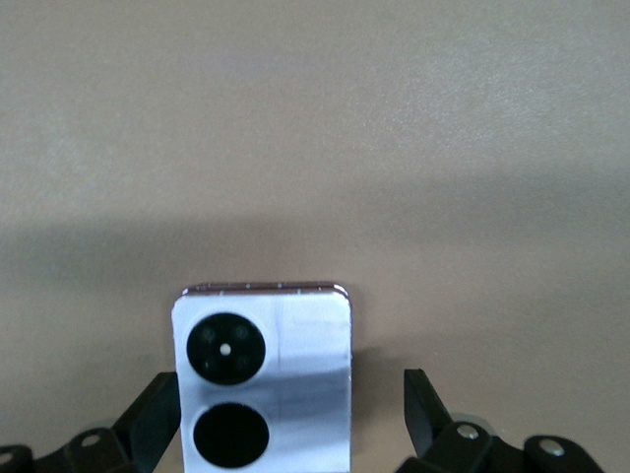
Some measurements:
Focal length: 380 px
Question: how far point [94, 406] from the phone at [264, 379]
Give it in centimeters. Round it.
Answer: About 9 centimeters.

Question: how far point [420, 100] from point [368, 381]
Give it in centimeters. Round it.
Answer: About 13 centimeters.

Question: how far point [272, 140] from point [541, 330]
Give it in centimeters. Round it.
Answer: About 15 centimeters.

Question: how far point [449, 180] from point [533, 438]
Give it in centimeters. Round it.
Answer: About 10 centimeters.

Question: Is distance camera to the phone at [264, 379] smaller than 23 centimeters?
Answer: Yes.

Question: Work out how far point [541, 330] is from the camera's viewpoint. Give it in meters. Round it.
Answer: About 0.17 meters.

